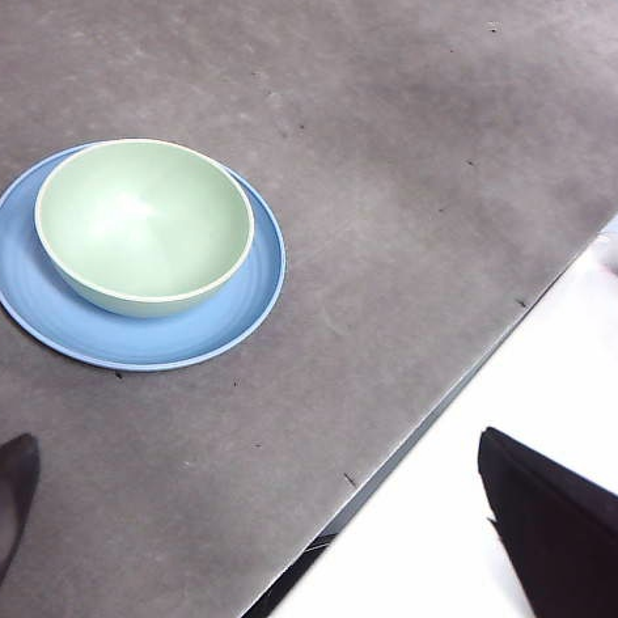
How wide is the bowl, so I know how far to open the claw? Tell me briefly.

Something like 0.136 meters.

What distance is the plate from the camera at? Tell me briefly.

Roughly 0.383 meters.

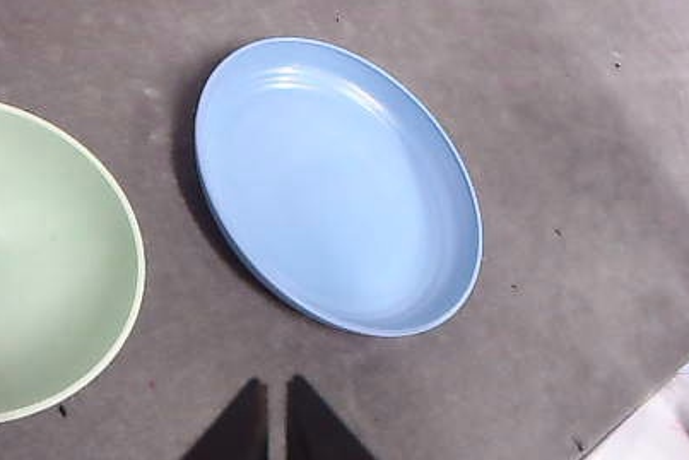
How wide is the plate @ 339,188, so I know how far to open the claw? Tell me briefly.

Something like 0.199 meters.

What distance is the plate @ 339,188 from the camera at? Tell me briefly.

Roughly 0.480 meters.

